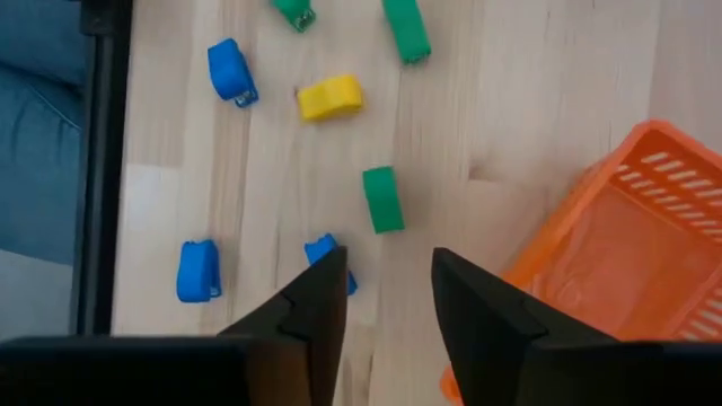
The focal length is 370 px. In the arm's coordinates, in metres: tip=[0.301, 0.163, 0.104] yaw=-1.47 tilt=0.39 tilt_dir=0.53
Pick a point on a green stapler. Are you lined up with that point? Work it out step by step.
Green stapler: at (384, 200)
Spot straight below the gripper: (408, 233)
Offset right in the picture ≈ -0.013 m
Offset up in the picture ≈ 0.020 m
Picture right, in the arm's axes = (cos(yaw), sin(yaw)) = (cos(-1.47), sin(-1.47)) = (0.101, -0.995)
Picture up, in the arm's axes = (-sin(yaw), cos(yaw)) = (0.995, 0.101)
Move = offset right × picture right + offset up × picture up = -0.013 × (0.101, -0.995) + 0.020 × (0.995, 0.101) = (0.019, 0.015) m
New position = tip + move = (0.301, 0.163) + (0.019, 0.015) = (0.320, 0.178) m
Length of the move = √(0.019² + 0.015²) = 0.024 m
Lined up (within 0.02 m)? 0.024 ≥ 0.02, so no
